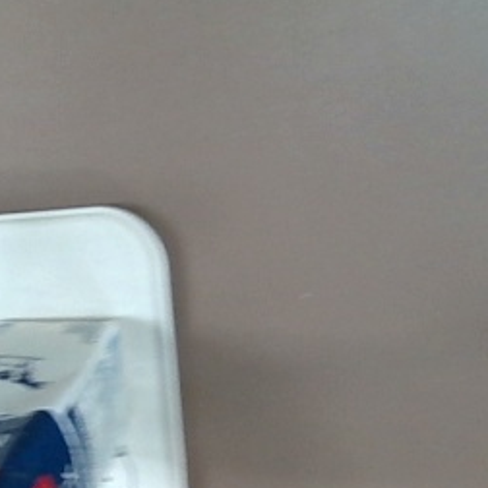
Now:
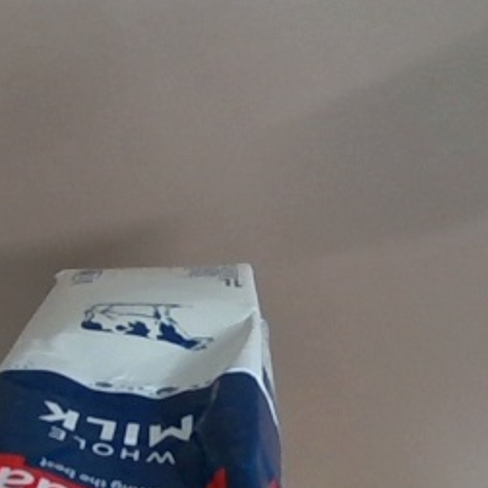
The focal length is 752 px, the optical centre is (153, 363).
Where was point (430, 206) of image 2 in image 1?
out of view
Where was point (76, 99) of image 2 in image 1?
out of view
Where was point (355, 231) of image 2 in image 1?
out of view
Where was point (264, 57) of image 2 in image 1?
out of view
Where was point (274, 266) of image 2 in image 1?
out of view
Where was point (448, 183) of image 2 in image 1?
out of view
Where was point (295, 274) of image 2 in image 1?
out of view
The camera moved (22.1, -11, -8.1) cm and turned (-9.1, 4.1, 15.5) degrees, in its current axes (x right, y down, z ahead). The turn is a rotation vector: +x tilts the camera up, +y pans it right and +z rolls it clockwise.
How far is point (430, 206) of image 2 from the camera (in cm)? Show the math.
In image 1: out of view, so can't triangulate
Estimated depth ~ 43.5 cm
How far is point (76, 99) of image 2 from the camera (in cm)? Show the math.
In image 1: out of view, so can't triangulate
Estimated depth ~ 40.0 cm
